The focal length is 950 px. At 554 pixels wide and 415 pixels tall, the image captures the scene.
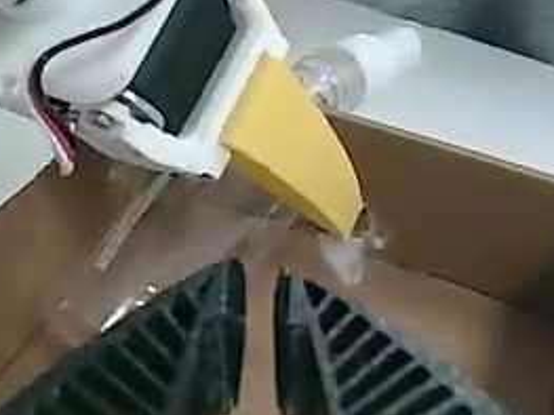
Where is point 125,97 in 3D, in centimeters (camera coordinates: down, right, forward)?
(-2.3, -3.1, 19.8)

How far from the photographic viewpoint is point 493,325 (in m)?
0.320

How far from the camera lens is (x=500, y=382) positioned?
301 mm

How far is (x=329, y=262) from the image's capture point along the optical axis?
0.332m

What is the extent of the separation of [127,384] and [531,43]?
40.4 cm

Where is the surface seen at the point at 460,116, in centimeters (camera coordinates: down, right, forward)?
(-4.2, 8.6, 43.9)

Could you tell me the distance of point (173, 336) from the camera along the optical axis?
118 mm

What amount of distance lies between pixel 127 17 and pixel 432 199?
0.152m

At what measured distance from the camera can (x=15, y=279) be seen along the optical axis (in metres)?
0.279

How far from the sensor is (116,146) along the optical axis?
8.23 inches

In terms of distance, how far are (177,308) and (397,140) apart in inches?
7.54

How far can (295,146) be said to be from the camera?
0.251m

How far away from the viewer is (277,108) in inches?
9.34

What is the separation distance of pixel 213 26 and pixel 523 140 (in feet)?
0.817

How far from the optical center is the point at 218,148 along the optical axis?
8.85 inches

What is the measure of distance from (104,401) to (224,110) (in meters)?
0.125

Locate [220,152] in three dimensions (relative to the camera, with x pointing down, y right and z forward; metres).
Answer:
(-0.013, -0.013, 0.226)

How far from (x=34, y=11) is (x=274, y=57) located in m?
0.065
